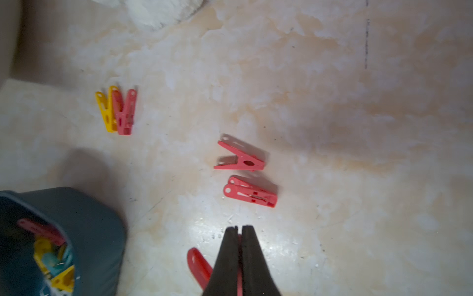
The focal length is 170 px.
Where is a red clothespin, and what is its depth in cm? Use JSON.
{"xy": [240, 190], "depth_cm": 16.4}
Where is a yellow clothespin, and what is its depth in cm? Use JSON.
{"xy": [106, 104], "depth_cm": 22.8}
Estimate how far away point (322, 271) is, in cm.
17.0
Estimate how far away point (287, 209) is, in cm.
17.7
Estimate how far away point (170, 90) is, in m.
0.209
